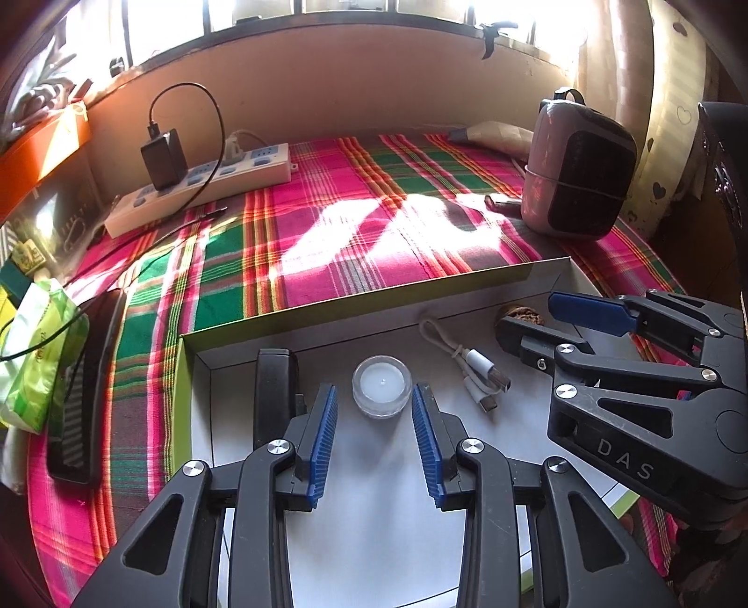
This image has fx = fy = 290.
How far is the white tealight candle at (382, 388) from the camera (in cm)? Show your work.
True size ≈ 3.0 cm
Opposite edges: (382, 355), (382, 419)
Size in pixels = 419 - 355 = 64 px
Distance from the camera = focal length * true size / size in pixels = 290 * 3.0 / 64 = 13.6 cm
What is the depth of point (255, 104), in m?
0.317
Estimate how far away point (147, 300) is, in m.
0.180
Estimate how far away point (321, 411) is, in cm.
9.7
